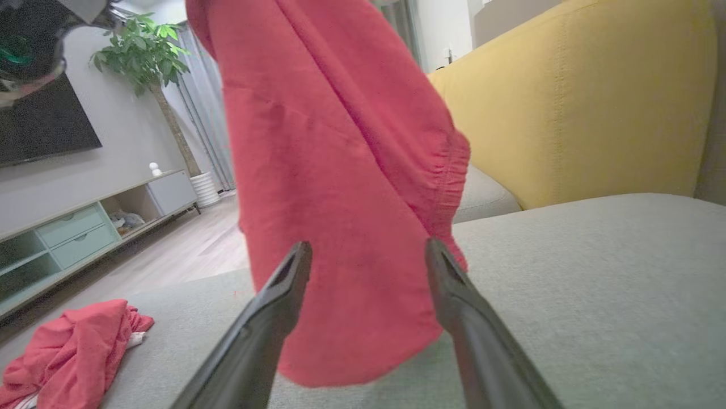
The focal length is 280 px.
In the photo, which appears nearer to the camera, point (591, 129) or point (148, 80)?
point (591, 129)

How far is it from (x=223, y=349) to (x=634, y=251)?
0.387 meters

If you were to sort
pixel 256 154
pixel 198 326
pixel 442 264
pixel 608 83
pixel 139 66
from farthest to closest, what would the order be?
pixel 139 66
pixel 608 83
pixel 198 326
pixel 256 154
pixel 442 264

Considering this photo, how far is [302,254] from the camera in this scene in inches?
4.06

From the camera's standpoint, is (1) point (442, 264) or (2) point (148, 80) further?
(2) point (148, 80)

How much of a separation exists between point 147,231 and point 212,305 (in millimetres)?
3076

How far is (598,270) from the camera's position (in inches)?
10.75

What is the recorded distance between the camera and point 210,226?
7.772 ft

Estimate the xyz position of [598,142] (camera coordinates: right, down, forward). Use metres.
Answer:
(0.417, -0.152, 0.486)

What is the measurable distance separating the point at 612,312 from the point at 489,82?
662mm

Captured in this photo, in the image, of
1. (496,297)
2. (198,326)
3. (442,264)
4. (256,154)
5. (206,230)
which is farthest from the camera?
(206,230)

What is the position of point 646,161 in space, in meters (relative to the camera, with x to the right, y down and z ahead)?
(0.514, -0.121, 0.490)

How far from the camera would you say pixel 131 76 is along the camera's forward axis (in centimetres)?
268.0

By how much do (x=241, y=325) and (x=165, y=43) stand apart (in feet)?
12.178

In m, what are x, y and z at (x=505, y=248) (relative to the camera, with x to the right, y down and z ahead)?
(0.175, 0.026, 0.345)

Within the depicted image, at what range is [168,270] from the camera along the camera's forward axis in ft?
5.477

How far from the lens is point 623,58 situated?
1.417 ft

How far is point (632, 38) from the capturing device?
1.385 feet

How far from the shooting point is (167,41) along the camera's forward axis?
268.8 cm

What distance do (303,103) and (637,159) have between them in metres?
0.627

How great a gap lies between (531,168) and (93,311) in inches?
30.02

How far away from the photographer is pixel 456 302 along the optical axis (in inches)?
3.11

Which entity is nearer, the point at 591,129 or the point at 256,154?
the point at 256,154
